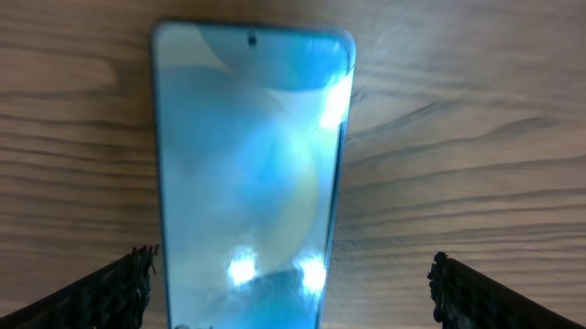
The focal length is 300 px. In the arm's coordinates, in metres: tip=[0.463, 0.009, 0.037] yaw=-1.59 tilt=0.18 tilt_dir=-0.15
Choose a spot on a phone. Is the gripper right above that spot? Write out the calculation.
Phone: pixel (253, 81)
Going straight down, the gripper lands at: (290, 219)
Error right in the image ≈ -0.014 m
Error up in the image ≈ 0.058 m
Image right, in the arm's axes = (cos(yaw), sin(yaw)) = (cos(-1.59), sin(-1.59)) = (-0.019, -1.000)
Image up, in the arm's axes = (-sin(yaw), cos(yaw)) = (1.000, -0.019)
Move = error right · image right + error up · image up = -0.014 · (-0.019, -1.000) + 0.058 · (1.000, -0.019) = (0.058, 0.013) m
New position = tip + move = (0.463, 0.009) + (0.058, 0.013) = (0.521, 0.022) m
Length of the move = √(0.058² + 0.013²) = 0.059 m
Lined up (within 0.02 m)? 0.059 ≥ 0.02, so no
